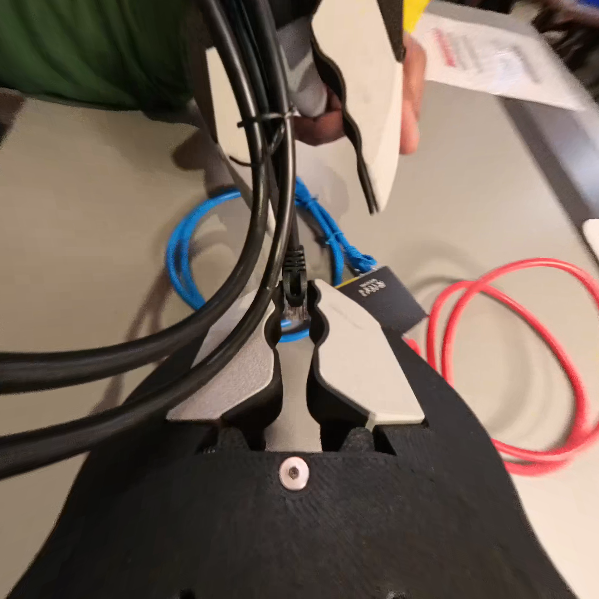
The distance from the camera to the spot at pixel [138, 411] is 0.05 m.
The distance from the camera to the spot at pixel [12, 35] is 0.20 m.
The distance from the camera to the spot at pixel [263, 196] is 0.08 m.
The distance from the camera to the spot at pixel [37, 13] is 0.19 m.
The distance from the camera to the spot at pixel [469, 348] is 0.20 m.
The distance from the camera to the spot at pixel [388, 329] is 0.09 m.
